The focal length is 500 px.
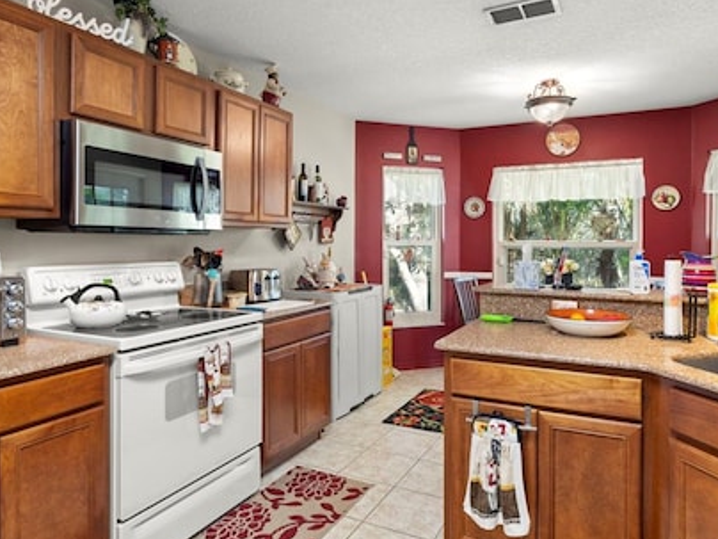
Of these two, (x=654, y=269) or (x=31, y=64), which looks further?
(x=654, y=269)

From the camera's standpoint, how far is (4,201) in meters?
1.92

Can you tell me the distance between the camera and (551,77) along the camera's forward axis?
3.42 m

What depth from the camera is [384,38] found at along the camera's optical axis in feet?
9.23

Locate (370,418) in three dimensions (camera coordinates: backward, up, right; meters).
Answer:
(-3.71, -1.08, 0.10)

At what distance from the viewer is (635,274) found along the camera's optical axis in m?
2.35

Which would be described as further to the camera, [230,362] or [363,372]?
[363,372]

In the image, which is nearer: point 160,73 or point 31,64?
point 31,64

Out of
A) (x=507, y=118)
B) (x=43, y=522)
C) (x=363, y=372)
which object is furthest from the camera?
(x=507, y=118)

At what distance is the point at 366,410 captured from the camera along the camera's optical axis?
12.8ft

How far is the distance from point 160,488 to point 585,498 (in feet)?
5.37

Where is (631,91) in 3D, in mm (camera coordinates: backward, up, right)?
(-3727, 1407, 2162)

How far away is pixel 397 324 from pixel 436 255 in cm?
83

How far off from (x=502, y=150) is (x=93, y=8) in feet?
12.1

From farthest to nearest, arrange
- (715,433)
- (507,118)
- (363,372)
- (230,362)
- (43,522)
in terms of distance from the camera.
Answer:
1. (507,118)
2. (363,372)
3. (230,362)
4. (43,522)
5. (715,433)

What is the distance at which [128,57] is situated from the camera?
7.65 ft

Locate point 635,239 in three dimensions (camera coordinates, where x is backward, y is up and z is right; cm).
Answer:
(-447, 29, 259)

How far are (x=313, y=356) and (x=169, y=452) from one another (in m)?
1.23

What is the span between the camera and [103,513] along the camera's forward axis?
1.96 m

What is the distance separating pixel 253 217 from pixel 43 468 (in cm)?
177

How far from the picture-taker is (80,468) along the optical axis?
187cm

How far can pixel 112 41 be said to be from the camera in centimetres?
225

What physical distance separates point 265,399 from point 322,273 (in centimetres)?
138
